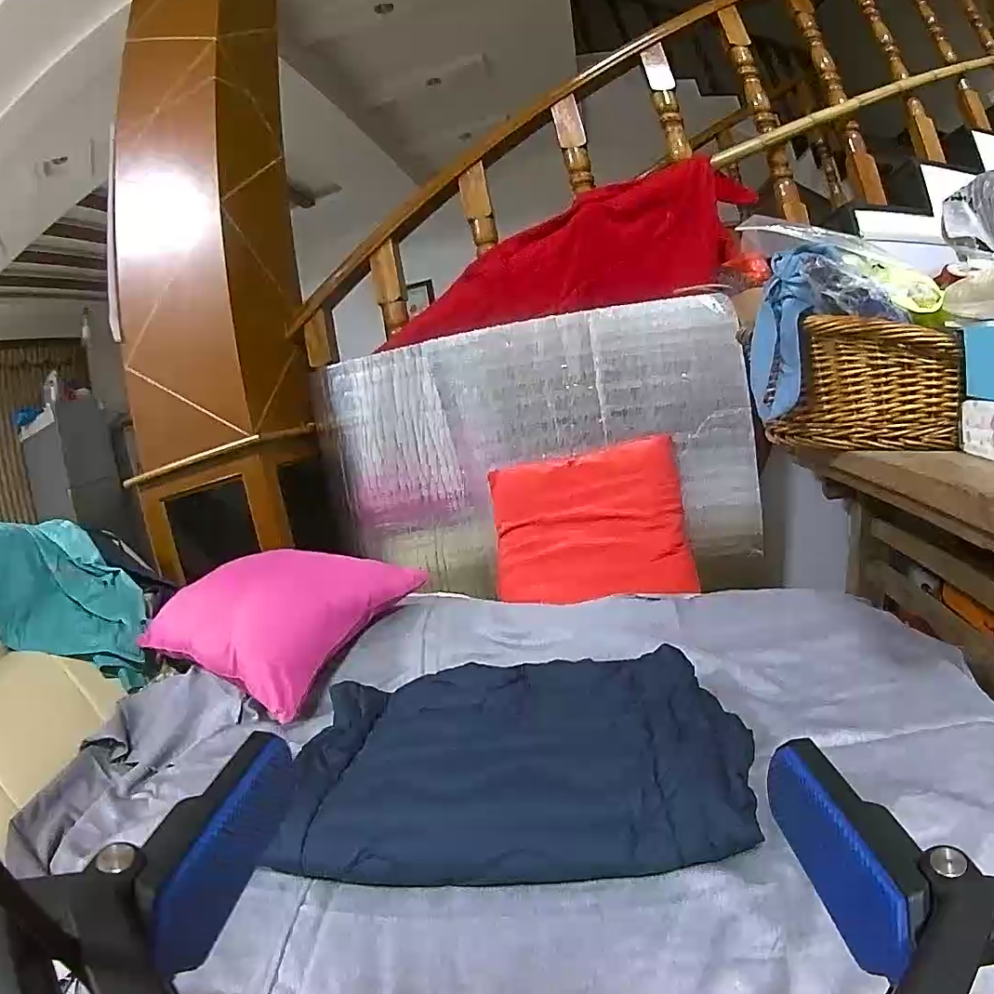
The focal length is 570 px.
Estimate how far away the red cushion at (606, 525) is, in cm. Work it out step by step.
True size ≈ 39.3 cm
Edges: (497, 547), (683, 511)
Apparent size = √((683 − 497)² + (547 − 511)²) = 189 px
Depth = focal length × true size / apparent size = 570 × 39.3 / 189 = 118.5 cm
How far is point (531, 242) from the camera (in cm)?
114.3
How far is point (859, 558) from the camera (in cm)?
119.1
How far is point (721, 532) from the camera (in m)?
1.246
